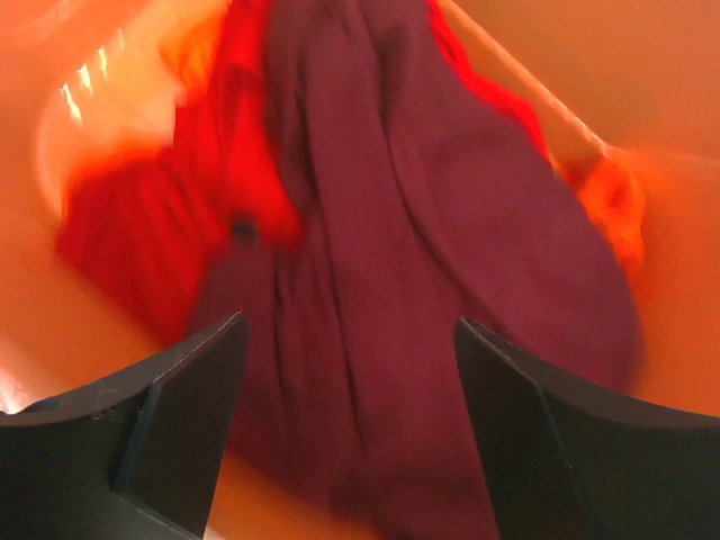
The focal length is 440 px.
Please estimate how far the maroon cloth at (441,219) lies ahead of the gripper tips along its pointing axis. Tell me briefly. Approx. 3.6 inches.
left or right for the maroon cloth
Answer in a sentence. I'm going with right.
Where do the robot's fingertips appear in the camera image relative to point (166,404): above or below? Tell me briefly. In the camera image, the robot's fingertips are above point (166,404).
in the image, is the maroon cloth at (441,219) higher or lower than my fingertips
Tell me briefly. The maroon cloth at (441,219) is higher in the image.
